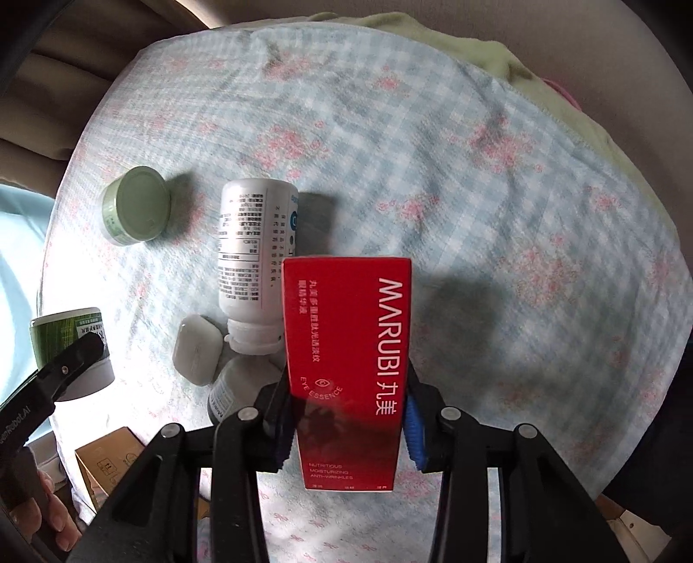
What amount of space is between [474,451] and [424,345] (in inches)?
4.56

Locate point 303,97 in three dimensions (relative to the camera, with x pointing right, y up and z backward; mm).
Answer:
(-38, 174, -183)

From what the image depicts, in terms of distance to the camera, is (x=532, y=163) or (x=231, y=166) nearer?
(x=532, y=163)

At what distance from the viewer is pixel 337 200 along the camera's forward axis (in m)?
0.18

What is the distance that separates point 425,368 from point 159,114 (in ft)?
1.37

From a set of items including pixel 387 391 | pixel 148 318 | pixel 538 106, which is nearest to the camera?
pixel 387 391

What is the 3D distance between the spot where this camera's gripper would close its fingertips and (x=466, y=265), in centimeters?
10.4

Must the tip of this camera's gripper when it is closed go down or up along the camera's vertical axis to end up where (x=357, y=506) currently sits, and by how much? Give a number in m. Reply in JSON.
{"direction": "down", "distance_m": 0.154}

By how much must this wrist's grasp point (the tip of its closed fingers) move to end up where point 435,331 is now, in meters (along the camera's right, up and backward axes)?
(0.058, 0.013, -0.041)

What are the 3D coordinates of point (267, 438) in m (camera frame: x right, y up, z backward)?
(-0.024, -0.043, -0.071)

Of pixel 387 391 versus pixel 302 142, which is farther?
pixel 302 142

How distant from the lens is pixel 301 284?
0.277 ft

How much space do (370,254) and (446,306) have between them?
0.06 metres

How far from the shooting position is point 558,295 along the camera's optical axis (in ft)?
0.50

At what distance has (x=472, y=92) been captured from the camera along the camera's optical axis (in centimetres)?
15.6

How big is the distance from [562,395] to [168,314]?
355mm

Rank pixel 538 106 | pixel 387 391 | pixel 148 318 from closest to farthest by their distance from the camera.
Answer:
1. pixel 387 391
2. pixel 538 106
3. pixel 148 318

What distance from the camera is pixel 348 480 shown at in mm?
96

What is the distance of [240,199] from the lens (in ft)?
0.46

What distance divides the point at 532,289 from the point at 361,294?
14.7 centimetres

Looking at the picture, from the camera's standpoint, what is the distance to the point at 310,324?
3.39 inches

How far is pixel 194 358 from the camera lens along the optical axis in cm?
18.9

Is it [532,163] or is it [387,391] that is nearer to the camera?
[387,391]

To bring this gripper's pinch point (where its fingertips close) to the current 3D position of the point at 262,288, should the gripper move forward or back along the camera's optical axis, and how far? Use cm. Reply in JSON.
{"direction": "forward", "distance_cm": 2.2}

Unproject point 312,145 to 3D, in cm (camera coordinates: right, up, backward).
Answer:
(-2.7, 11.8, -18.4)

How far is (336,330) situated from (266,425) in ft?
0.12

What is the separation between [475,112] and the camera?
15.7 cm
